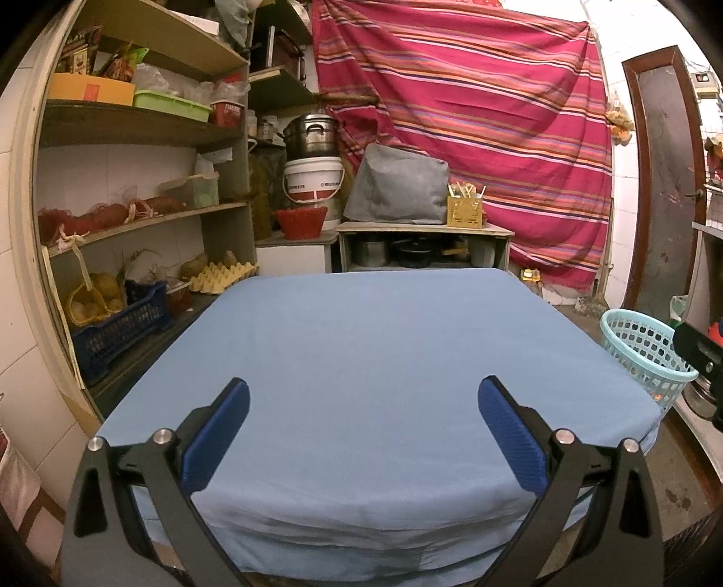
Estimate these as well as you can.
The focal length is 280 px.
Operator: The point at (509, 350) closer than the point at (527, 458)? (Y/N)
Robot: N
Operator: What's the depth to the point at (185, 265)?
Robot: 36 inches
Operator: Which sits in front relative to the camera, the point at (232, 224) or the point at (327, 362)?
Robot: the point at (327, 362)
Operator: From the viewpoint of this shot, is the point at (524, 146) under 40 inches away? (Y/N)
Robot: N
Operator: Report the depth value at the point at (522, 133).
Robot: 46 inches
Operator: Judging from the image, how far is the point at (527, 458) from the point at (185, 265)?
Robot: 45 inches
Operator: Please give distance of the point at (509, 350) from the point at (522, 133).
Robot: 58 inches
